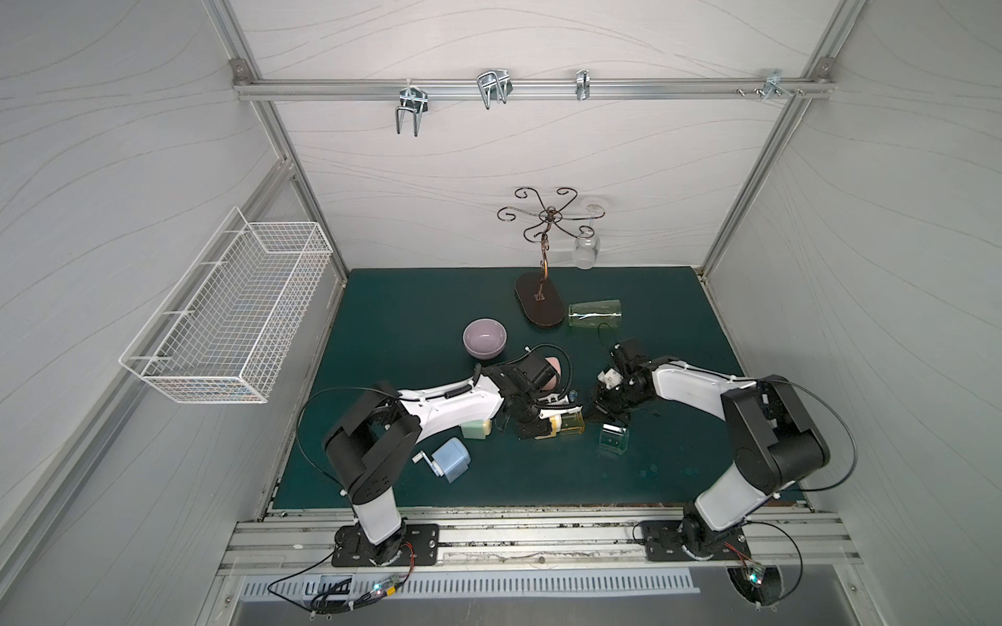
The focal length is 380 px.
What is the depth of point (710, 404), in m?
0.57
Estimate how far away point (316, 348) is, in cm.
111.0
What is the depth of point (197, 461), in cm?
67.7
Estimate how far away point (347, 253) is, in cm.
123.1
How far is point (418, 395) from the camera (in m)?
0.52
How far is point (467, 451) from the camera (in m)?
0.81
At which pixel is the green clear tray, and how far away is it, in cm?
(613, 437), 89.6 cm
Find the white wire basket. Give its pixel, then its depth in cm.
(227, 330), 69.7 cm
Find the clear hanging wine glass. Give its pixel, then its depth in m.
(587, 248), 1.013 m
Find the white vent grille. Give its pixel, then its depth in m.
(470, 585), 0.712 m
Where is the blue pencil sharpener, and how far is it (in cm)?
(451, 461), 78.1 cm
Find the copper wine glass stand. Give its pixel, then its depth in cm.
(538, 292), 113.5 cm
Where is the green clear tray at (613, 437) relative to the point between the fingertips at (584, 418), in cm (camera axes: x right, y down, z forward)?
6.6, 4.2, -1.2
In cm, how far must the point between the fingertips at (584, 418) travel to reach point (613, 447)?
9.0
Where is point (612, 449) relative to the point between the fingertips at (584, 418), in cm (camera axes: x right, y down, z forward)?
5.9, 6.2, -3.3
